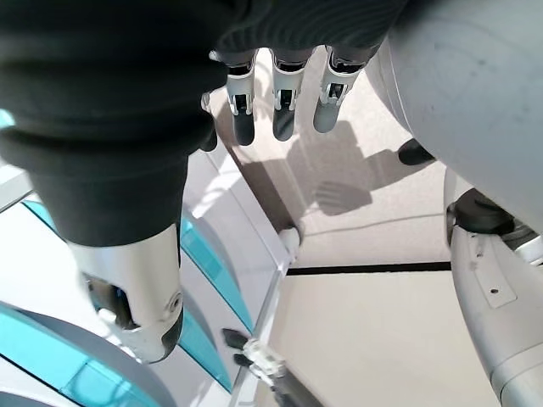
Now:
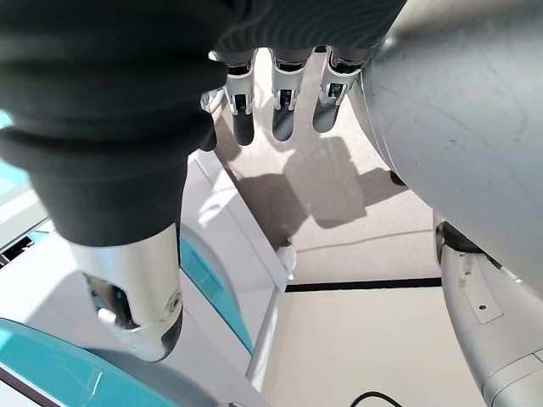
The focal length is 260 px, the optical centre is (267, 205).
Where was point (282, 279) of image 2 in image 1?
[284, 262]
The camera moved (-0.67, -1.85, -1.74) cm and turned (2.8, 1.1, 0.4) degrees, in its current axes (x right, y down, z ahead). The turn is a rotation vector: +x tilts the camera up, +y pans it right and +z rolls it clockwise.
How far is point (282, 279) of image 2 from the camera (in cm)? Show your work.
In image 1: (284, 262)
Lens distortion: small
With the camera's turn undone = (284, 262) rotated by (-2.8, -1.1, -0.4) degrees = (280, 275)
Parallax in y = 275 - 279 = -4 px, too small to triangulate
Depth by eye ≈ 87.4 cm
